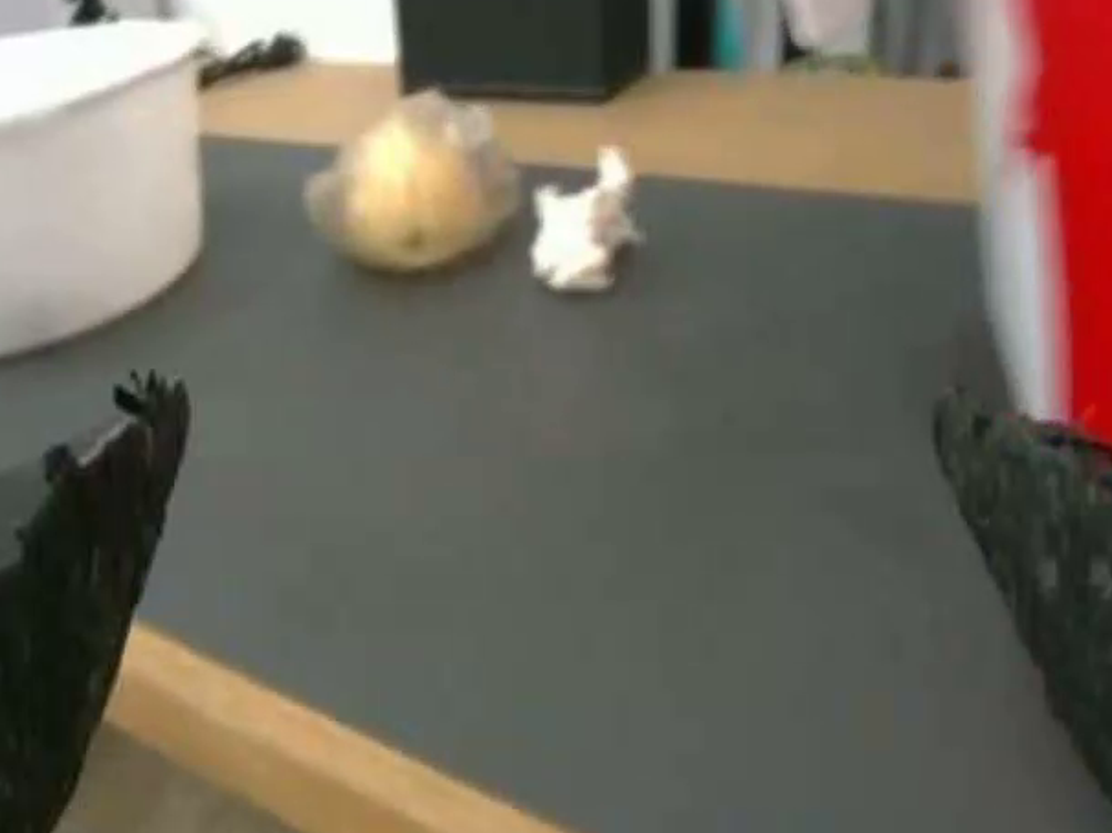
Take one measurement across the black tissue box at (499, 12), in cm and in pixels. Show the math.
Real size ≈ 22.1 cm
Opposite edges: (397, 12), (648, 12)
Size in pixels = 648 − 397 = 251 px
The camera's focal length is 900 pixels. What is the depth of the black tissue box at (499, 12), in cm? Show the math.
Distance from the camera = focal length × real size ÷ size in pixels = 900 × 22.1 ÷ 251 = 79.2 cm
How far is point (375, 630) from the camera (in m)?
0.27
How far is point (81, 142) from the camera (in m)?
0.41
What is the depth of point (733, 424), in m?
0.33
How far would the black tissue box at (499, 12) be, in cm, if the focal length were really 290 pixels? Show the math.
Distance from the camera = focal length × real size ÷ size in pixels = 290 × 22.1 ÷ 251 = 25.5 cm
